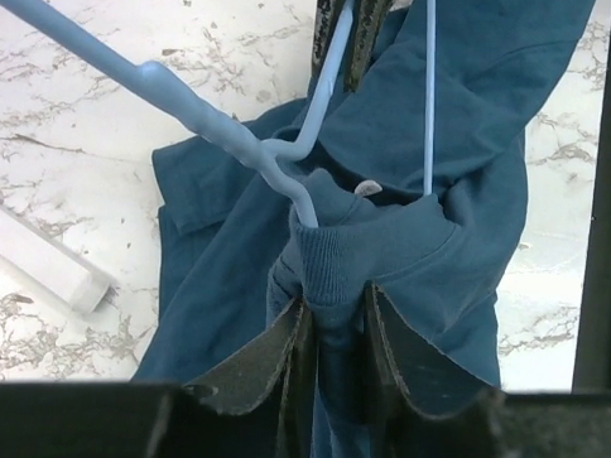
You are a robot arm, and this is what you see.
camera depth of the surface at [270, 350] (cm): 10
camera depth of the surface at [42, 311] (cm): 42
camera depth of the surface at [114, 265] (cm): 42
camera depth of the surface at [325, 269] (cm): 13
